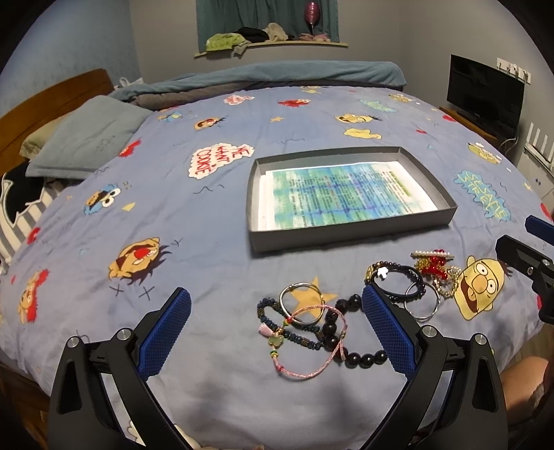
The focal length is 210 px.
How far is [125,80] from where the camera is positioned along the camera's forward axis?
1.22 meters

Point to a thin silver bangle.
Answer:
(300, 294)

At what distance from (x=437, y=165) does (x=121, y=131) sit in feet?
3.66

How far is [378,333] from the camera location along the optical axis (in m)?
0.08

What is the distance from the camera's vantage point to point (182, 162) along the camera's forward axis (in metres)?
0.46

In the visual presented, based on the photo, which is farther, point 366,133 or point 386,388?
point 366,133

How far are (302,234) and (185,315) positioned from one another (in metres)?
0.17

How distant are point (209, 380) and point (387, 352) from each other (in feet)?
0.57

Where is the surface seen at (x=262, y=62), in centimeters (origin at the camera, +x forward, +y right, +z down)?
(171.9, -14.5, -173.4)

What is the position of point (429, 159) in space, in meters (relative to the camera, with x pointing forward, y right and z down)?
(0.380, 0.351, -0.160)

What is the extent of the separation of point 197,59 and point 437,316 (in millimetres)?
2534

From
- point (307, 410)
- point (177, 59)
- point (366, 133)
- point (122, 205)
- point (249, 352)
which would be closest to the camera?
point (307, 410)

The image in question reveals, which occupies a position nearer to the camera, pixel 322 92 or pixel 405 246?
pixel 405 246

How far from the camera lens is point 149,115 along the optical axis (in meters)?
0.89

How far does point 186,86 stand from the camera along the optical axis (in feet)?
3.03

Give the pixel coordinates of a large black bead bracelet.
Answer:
(330,329)

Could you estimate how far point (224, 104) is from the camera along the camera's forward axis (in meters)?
0.80

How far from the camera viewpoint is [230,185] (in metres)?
0.37

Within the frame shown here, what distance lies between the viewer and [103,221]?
1.113 feet

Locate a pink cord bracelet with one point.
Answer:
(313, 340)

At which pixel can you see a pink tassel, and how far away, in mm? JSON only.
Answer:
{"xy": [265, 329], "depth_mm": 197}
